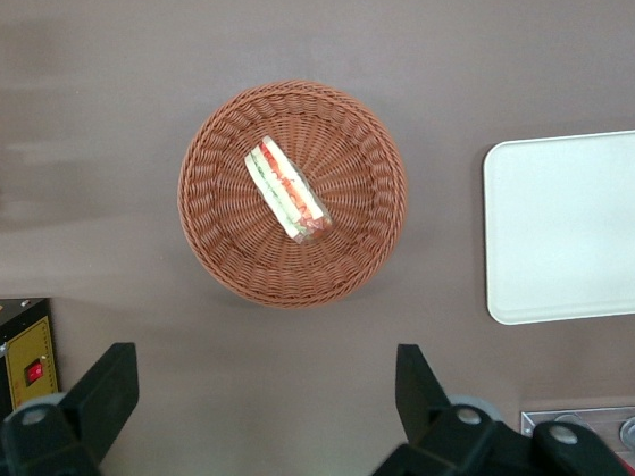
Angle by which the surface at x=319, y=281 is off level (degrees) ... 48 degrees
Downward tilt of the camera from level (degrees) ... 78 degrees
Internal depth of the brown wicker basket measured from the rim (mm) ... 47 mm
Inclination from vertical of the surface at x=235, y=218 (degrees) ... 89 degrees
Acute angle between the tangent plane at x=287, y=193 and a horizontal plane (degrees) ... 42 degrees
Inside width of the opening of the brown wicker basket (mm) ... 272 mm
